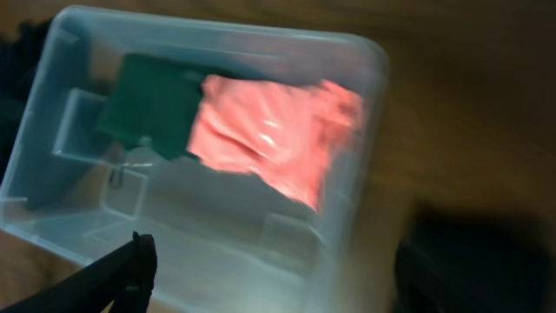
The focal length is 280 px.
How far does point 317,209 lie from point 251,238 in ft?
0.338

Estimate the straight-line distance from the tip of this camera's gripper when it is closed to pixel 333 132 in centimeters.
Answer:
23.2

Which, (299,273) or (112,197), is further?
(112,197)

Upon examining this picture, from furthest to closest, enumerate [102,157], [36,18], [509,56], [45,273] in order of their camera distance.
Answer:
[36,18] > [45,273] > [102,157] > [509,56]

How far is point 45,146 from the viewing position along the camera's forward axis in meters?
0.351

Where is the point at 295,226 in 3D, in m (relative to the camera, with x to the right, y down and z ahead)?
(0.027, 0.093, 0.368)

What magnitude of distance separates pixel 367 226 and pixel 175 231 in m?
0.270

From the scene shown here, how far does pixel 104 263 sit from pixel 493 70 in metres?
0.421

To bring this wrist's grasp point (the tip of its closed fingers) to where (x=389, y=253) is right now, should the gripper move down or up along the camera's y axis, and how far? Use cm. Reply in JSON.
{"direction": "down", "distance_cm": 8.4}

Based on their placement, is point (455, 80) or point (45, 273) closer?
point (455, 80)

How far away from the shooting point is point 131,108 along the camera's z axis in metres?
0.372

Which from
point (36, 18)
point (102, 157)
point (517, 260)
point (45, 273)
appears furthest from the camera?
point (36, 18)

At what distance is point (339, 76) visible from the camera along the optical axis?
0.293m

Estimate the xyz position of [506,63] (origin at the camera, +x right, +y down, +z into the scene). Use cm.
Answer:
(27.3, -10.8, 33.0)

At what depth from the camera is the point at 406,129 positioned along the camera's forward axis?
0.351 m

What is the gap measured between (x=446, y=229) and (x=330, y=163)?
0.159m

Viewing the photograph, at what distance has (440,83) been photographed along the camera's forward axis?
0.346 m

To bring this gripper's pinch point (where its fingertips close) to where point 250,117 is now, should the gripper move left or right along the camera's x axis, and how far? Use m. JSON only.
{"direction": "left", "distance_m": 0.029}

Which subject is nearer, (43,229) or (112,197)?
(43,229)

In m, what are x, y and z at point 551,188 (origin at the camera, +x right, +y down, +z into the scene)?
(0.301, 0.036, 0.305)

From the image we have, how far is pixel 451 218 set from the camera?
326mm

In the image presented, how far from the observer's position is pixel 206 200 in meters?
0.404

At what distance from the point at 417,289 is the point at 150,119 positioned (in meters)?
0.355

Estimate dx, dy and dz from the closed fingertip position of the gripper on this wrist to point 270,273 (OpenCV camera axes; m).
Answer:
(-0.006, 0.120, 0.275)

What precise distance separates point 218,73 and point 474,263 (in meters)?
0.375

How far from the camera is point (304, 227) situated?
36.5cm

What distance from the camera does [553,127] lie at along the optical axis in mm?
311
